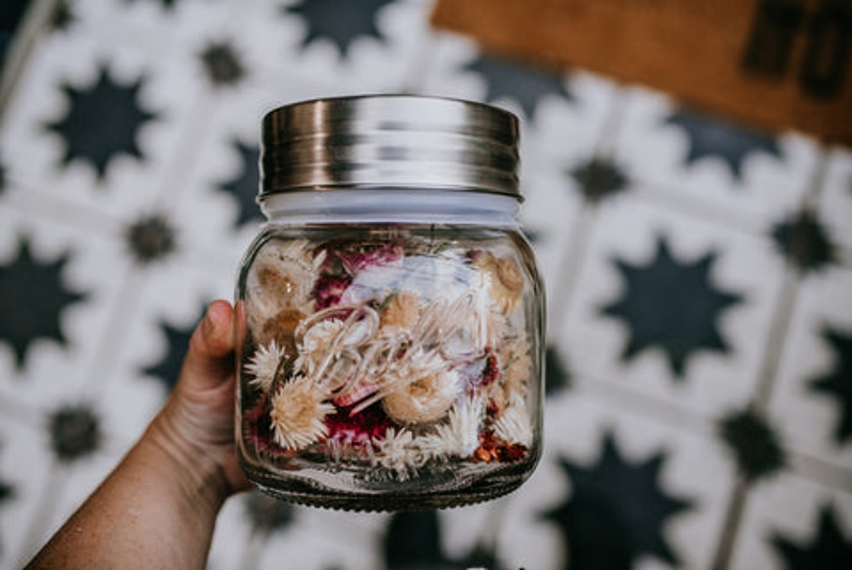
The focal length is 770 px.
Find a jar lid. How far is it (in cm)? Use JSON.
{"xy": [389, 146], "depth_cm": 28.4}
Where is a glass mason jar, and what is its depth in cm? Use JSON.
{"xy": [389, 309], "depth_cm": 28.1}
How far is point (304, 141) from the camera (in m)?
0.295
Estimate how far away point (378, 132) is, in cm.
28.5
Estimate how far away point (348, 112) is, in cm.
28.7
